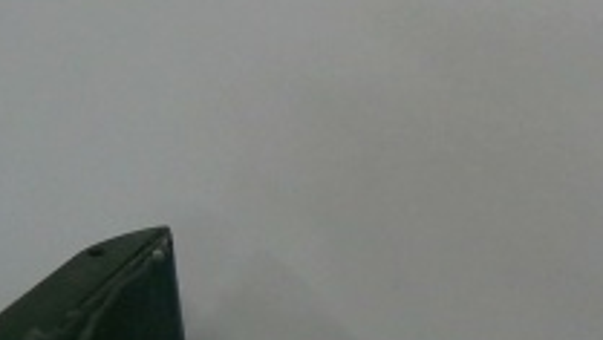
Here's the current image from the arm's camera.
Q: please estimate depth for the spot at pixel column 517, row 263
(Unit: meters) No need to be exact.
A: The spot at pixel column 517, row 263 is at a depth of 0.11 m.
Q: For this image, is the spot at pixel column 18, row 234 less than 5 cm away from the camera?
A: no
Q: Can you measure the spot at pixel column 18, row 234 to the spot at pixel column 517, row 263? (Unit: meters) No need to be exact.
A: The vector from the spot at pixel column 18, row 234 to the spot at pixel column 517, row 263 has a length of 0.09 m.
